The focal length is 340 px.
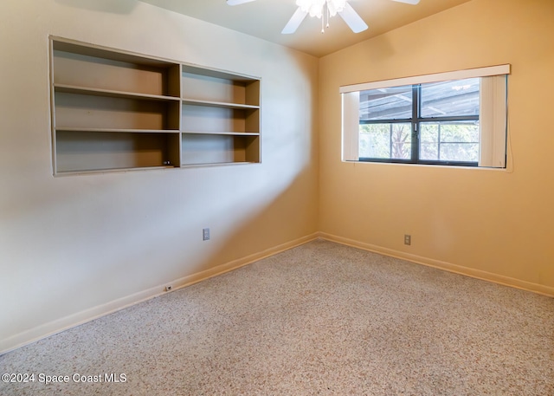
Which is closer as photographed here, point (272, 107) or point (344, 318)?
point (344, 318)

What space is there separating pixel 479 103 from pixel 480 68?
328 mm

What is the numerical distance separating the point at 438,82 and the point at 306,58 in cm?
166

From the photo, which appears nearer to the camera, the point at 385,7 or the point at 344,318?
the point at 344,318

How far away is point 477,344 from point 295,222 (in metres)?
2.56

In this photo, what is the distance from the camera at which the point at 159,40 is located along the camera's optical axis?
290 cm

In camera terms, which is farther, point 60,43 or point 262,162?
point 262,162

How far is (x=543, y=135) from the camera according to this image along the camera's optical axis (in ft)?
9.70

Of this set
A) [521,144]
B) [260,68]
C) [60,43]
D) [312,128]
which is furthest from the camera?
[312,128]

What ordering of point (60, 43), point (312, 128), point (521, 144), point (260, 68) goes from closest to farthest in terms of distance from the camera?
point (60, 43) → point (521, 144) → point (260, 68) → point (312, 128)

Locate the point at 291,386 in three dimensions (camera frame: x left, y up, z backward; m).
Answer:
(-0.08, -1.04, -1.85)

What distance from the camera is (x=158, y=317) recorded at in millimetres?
2635

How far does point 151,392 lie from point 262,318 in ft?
3.19

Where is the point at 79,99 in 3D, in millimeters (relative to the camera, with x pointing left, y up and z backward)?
(1566, 781, -2674)

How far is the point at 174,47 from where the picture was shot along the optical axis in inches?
118

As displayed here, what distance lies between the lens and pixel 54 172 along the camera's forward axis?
7.83ft

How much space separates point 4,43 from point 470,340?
3588mm

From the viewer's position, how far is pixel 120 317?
2637 mm

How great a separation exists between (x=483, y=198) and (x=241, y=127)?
265cm

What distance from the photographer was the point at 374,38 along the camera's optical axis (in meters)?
3.96

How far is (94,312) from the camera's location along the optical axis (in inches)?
103

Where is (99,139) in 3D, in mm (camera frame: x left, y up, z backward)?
(1482, 483, -2814)

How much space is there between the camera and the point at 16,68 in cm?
218
